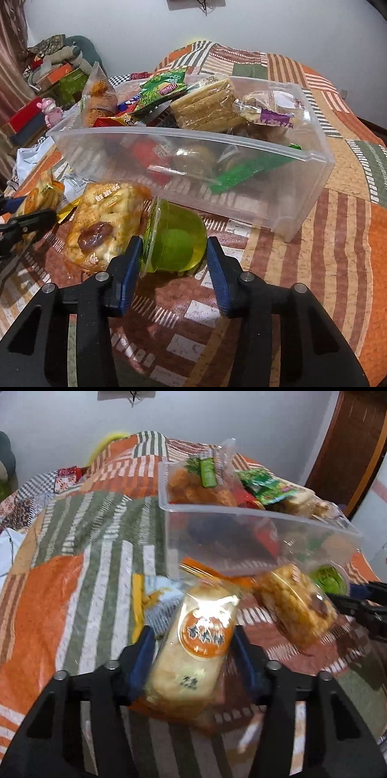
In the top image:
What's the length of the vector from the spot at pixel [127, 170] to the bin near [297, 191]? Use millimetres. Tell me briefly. The spot at pixel [127, 170] and the bin near [297, 191] sit about 127 millimetres from each other.
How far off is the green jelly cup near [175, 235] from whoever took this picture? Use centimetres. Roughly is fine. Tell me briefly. From the viewpoint of this photo, the green jelly cup near [175, 235] is 11 centimetres away.
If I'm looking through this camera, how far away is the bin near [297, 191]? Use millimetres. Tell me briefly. The camera is separated from the bin near [297, 191] by 92 millimetres.
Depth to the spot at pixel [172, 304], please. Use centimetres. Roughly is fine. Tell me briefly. The distance from the camera to the spot at pixel [172, 304] is 10 centimetres.
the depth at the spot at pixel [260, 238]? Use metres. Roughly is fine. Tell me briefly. The spot at pixel [260, 238] has a depth from the camera of 0.13 metres.
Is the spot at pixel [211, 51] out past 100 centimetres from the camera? No.
